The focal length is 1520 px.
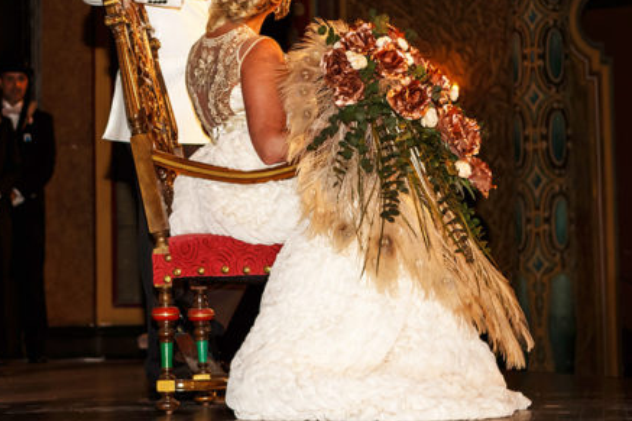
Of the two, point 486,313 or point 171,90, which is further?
point 171,90

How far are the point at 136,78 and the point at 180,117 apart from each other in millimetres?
276

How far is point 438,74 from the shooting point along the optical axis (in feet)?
12.5

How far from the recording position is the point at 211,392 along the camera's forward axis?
4052 millimetres

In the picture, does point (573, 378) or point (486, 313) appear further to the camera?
point (573, 378)

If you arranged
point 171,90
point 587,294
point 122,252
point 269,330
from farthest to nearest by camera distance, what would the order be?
1. point 587,294
2. point 122,252
3. point 171,90
4. point 269,330

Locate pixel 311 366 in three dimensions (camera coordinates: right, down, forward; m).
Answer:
(-0.01, 0.36, 3.51)

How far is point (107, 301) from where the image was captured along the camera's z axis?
26.3ft

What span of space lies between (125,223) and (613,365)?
3.42m

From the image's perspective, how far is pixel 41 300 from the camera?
24.9 feet

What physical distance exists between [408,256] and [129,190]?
471cm

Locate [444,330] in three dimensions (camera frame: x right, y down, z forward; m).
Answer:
(0.30, 0.28, 3.57)

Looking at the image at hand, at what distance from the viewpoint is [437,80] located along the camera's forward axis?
12.3ft

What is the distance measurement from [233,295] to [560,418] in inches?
48.1

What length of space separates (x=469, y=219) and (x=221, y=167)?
0.69 m

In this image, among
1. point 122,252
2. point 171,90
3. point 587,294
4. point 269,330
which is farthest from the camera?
point 587,294

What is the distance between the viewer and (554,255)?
9.45m

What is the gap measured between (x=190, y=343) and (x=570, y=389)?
3.59 feet

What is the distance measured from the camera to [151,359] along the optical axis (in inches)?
164

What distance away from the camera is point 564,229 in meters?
9.47

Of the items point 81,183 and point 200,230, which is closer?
point 200,230

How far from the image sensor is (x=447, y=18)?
30.4 ft

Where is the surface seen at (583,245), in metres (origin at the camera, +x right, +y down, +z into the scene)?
(1.70, 0.22, 9.73)
